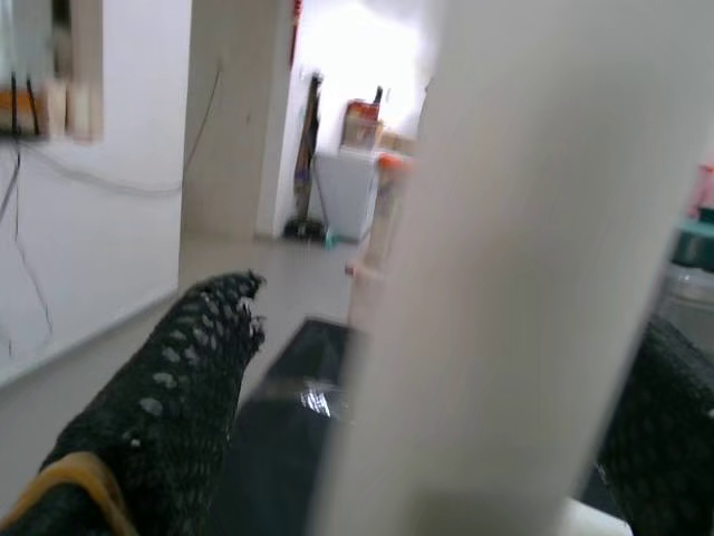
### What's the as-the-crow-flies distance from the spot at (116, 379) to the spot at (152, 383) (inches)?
0.2 inches

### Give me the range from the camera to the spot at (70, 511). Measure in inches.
2.0 inches

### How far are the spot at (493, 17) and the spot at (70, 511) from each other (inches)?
2.6 inches

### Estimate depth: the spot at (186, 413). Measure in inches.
2.4 inches

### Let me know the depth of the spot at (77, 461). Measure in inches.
2.1 inches

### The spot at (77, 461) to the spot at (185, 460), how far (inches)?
0.5 inches

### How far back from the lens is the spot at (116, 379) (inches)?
2.4 inches

